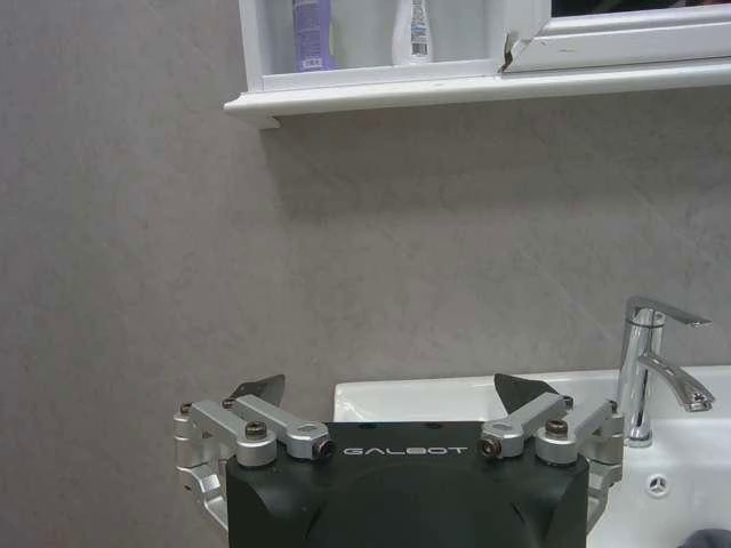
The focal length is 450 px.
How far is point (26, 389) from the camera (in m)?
0.693
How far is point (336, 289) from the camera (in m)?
0.640
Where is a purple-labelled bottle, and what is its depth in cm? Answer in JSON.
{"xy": [313, 22], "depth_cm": 50.7}
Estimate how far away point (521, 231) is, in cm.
61.5
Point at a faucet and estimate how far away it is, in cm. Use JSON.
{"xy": [645, 314], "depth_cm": 53.8}
